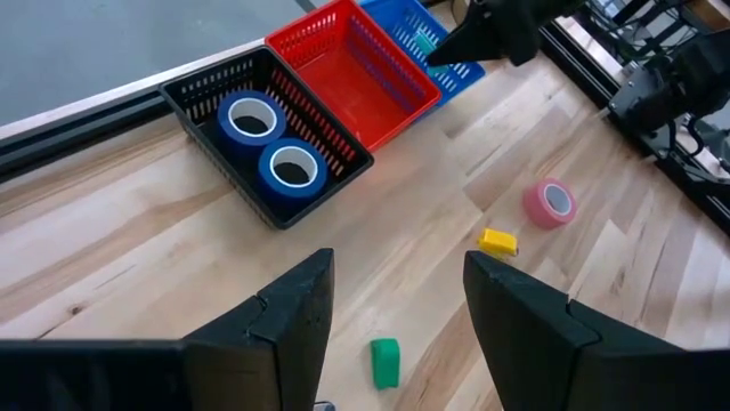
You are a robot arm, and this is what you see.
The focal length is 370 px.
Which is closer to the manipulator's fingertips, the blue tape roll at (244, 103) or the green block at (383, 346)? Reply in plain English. The answer is the green block.
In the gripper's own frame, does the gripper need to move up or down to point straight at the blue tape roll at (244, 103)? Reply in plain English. For pointing at the blue tape roll at (244, 103), the required vertical shift in the end effector's frame is up.
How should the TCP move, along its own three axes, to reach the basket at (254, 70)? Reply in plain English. Measured from the fingertips in the gripper frame, the basket at (254, 70) lies 120 mm to the left, 60 mm up and 282 mm forward.
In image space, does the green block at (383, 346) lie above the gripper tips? No.
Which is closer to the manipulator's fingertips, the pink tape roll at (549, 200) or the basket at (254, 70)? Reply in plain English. The answer is the basket.
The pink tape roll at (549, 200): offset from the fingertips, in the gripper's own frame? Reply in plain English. Shift 214 mm to the right, 90 mm down and 337 mm forward.
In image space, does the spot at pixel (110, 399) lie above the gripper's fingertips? No.
